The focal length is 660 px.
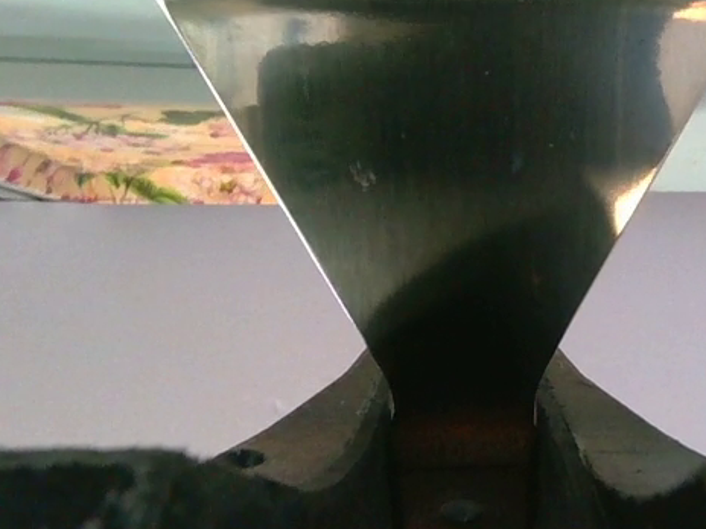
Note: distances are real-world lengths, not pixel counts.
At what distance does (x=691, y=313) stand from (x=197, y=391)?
0.403 metres

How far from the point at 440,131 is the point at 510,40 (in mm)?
12

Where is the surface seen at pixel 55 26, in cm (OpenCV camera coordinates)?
(-8.4, -6.9, 20.2)

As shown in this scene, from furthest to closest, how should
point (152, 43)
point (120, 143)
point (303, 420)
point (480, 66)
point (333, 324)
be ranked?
point (333, 324), point (120, 143), point (152, 43), point (303, 420), point (480, 66)

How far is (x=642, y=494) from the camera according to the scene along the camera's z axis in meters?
0.042

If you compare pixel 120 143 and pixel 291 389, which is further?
pixel 291 389

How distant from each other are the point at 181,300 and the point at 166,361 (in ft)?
0.156

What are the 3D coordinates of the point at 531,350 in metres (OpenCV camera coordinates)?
(0.024, 0.011, 0.085)

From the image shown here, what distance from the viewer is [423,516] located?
10.5 cm

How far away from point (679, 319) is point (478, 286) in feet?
1.652

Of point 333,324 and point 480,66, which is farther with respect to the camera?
point 333,324

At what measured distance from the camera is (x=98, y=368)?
53.7 centimetres

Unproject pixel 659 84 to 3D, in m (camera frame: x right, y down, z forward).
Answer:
(0.031, -0.018, 0.062)

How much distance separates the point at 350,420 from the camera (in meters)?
0.087

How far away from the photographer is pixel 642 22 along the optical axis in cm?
5.8

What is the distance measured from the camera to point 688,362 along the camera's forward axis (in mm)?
508

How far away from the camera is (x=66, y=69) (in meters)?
0.230

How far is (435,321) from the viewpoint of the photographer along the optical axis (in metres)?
0.083

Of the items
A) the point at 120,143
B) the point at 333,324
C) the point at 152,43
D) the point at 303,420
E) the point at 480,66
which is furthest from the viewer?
the point at 333,324

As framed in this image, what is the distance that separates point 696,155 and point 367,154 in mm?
334

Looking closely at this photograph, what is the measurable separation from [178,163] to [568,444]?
33.1 centimetres

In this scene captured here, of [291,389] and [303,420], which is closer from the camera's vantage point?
[303,420]

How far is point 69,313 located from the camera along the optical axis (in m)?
0.541
